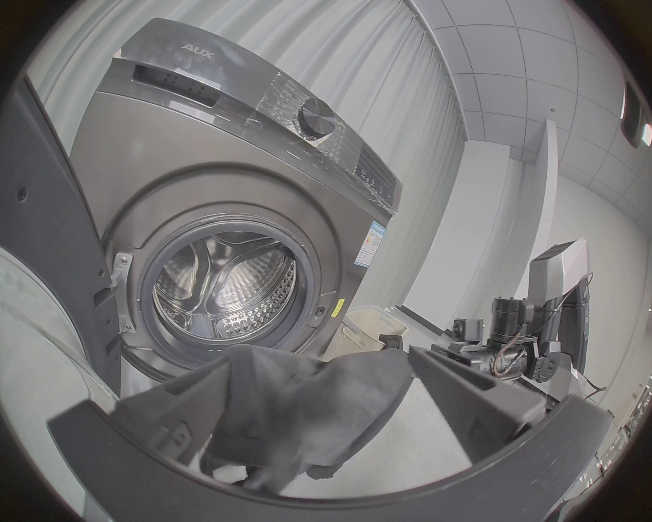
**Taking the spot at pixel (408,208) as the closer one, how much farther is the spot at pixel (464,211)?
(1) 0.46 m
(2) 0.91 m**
1

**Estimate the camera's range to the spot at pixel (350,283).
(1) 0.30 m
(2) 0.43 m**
2

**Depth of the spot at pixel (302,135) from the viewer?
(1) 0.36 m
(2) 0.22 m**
2

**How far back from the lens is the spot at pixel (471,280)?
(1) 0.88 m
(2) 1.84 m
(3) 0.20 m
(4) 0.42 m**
2

